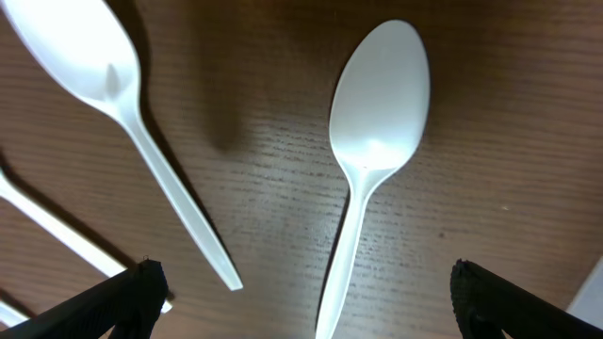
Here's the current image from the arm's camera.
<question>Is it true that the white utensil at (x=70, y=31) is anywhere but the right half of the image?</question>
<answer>Yes</answer>
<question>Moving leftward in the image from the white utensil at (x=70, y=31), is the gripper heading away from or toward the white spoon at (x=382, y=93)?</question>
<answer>Away from</answer>
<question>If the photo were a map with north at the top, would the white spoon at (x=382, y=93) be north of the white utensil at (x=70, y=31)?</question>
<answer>No</answer>
